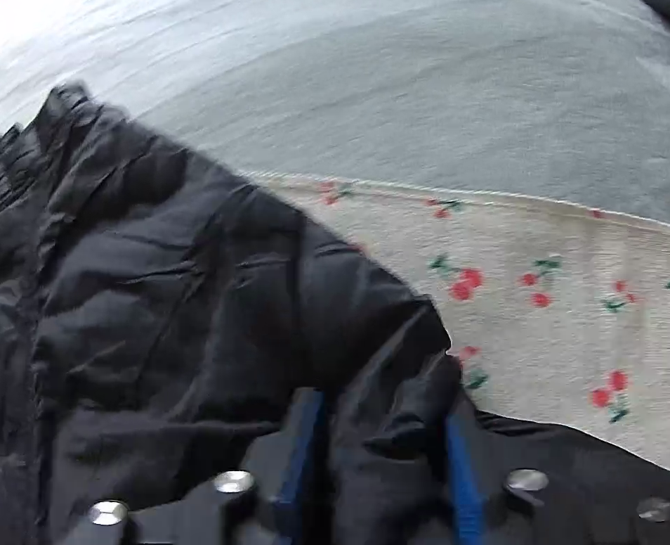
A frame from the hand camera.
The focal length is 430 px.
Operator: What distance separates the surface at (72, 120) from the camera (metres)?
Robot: Estimated at 0.200 m.
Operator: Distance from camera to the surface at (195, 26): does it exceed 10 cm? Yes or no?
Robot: yes
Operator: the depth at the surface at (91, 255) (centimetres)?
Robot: Its depth is about 15.0 cm.
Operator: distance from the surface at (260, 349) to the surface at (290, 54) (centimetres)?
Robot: Just about 17.4 cm.
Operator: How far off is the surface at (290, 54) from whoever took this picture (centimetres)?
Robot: I'd estimate 22.1 cm.
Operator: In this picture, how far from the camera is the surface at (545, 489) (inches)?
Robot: Looks like 2.4 in.
